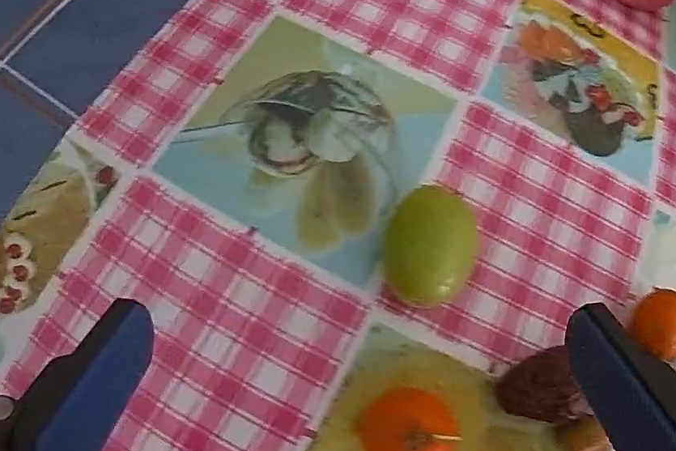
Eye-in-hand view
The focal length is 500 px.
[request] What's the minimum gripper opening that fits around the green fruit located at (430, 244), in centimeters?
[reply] Around 4 cm.
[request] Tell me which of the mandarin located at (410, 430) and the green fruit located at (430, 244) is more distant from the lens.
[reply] The green fruit.
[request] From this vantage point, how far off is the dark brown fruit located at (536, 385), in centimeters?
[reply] Around 18 cm.
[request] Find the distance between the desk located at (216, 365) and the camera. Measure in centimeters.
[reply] Around 18 cm.
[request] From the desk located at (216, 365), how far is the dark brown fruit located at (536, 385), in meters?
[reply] Around 0.13 m.
